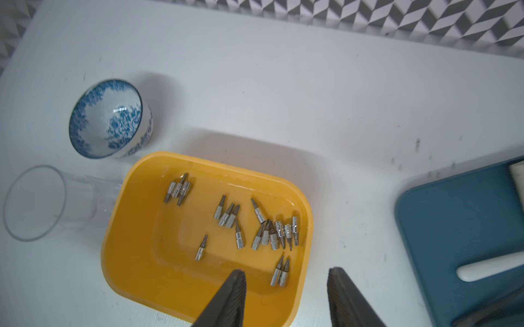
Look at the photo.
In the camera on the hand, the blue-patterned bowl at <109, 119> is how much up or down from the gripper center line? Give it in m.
0.020 meters up.
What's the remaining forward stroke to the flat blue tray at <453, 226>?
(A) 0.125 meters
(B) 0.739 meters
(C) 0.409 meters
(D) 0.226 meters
A
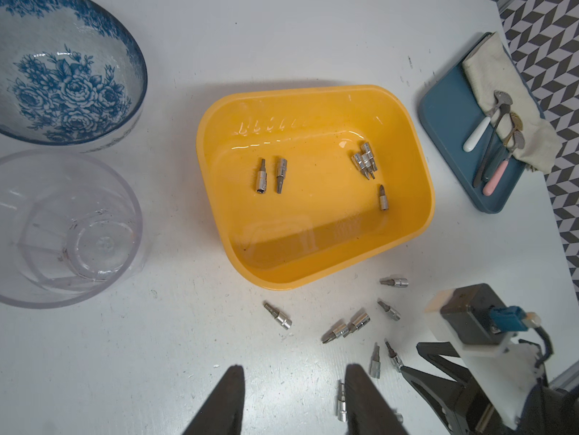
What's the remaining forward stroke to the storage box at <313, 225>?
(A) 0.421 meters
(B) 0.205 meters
B
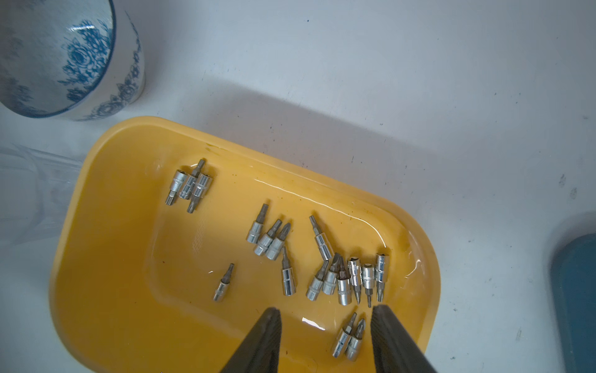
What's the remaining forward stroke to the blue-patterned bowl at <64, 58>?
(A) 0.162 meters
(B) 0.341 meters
A
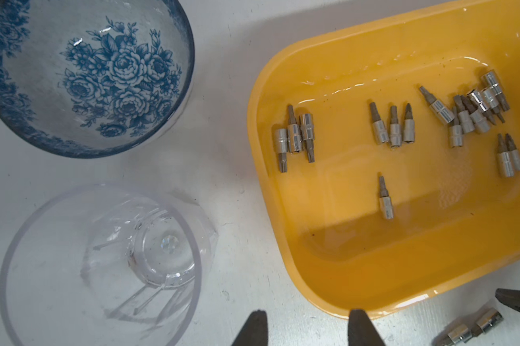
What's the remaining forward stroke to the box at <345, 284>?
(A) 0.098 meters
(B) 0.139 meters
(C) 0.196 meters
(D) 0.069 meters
D
